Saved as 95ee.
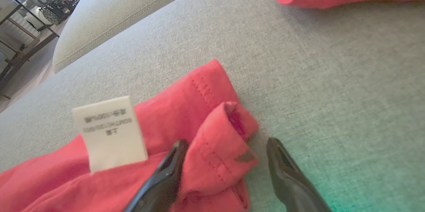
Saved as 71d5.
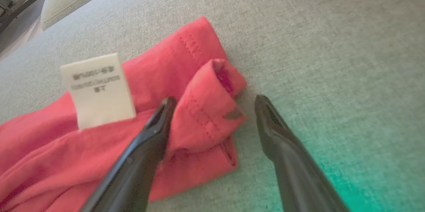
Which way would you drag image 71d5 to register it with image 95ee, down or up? Down
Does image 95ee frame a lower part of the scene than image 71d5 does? No
